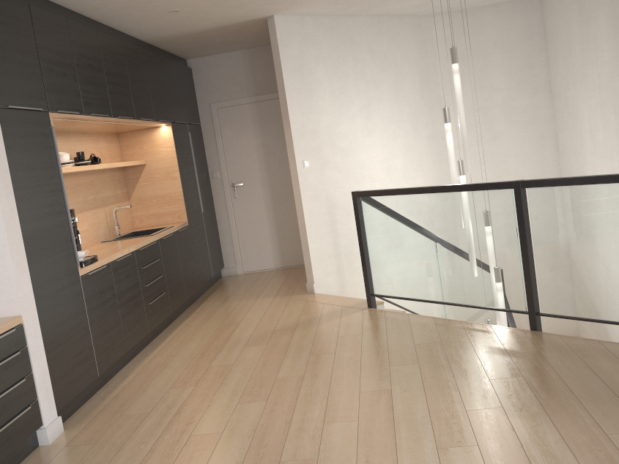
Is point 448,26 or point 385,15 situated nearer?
point 385,15

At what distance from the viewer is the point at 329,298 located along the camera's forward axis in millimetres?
6090

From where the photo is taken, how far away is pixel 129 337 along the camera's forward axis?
4.92 m

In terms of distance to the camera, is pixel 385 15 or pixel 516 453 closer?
pixel 516 453

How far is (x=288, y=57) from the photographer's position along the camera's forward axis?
244 inches

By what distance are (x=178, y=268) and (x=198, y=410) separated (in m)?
2.67

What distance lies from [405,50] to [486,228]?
3346 millimetres

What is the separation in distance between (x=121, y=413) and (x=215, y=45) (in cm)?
452

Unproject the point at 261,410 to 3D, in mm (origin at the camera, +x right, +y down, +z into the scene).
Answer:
(-269, 1004, 3670)

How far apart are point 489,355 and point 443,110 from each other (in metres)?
2.64

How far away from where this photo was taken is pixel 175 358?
4891 mm

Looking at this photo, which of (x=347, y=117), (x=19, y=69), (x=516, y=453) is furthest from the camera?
(x=347, y=117)

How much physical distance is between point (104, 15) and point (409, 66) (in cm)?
351

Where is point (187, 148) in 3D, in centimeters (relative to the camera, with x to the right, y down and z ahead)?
(-136, -92, 715)

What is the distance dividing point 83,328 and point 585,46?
5.09 m

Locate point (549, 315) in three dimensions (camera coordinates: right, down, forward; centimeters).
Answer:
(155, 54, 428)

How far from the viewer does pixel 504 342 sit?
4.21m

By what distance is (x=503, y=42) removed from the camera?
7440mm

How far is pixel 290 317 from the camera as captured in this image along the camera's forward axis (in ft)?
18.4

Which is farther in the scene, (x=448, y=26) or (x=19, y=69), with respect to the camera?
(x=448, y=26)

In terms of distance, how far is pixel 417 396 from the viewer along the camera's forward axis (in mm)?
3564

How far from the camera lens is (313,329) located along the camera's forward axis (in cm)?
515

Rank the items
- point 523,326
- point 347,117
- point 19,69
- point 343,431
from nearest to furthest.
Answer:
point 343,431 < point 19,69 < point 347,117 < point 523,326
